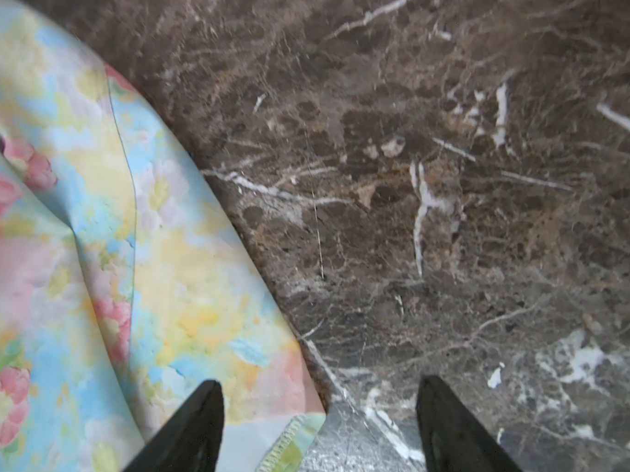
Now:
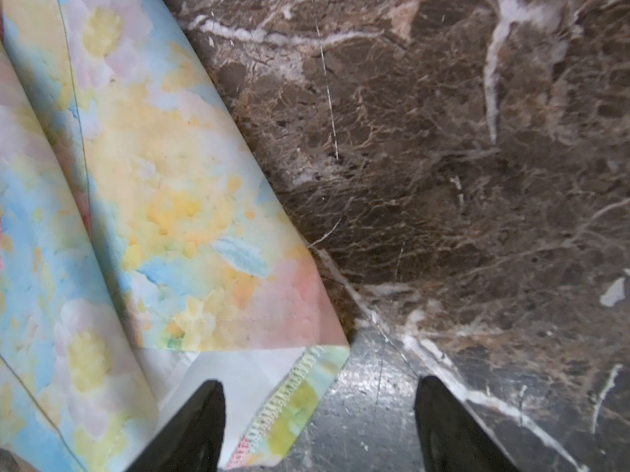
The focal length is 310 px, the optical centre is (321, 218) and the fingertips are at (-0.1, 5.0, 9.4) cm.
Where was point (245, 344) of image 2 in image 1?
[252, 417]
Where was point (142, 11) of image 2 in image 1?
[182, 176]
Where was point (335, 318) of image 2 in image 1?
[315, 393]
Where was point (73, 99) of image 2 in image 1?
[133, 234]
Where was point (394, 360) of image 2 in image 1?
[359, 426]
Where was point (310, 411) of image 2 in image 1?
[296, 466]
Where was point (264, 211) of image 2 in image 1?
[266, 318]
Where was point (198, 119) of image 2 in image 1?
[220, 254]
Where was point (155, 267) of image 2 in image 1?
[183, 363]
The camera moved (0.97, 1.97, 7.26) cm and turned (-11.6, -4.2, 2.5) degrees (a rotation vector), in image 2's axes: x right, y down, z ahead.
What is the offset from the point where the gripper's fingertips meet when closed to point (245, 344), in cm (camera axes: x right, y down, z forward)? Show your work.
Match in image 1: (252, 417)
Lens distortion: small
Corrected for the turn = (252, 417) rotated by (11.6, 4.2, -2.5) degrees = (288, 338)
Disparity in x = 288 - 245 = 43 px
Pixels from centre = 288 - 321 = -33 px
Depth = (focal length * move right - pixels from centre * move ahead) / disparity = (310 * 0.97 - (-33) * 7.26) / 43 = (300.7 - (-239.58)) / 43 = 540.28 / 43 = 12.6 cm
Right of the camera: about -3.1 cm
Down from the camera: about 4.8 cm
Offset = (right, down, depth) - fingertips = (-3.1, 4.8, 12.6) - (-0.1, 5.0, 9.4) = (-3.0, -0.2, 3.2) cm
Between the fingers? no
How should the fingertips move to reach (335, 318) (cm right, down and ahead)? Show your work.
Match in image 1: (315, 393)
Lens distortion: small, but non-square pixels can throw off triangulation
Depth: about 13.2 cm
Right of the camera: about 0.6 cm
Down from the camera: about 4.0 cm
Offset = (right, down, depth) - fingertips = (0.6, 4.0, 13.2) - (-0.1, 5.0, 9.4) = (0.7, -1.0, 3.8) cm
Between the fingers? no
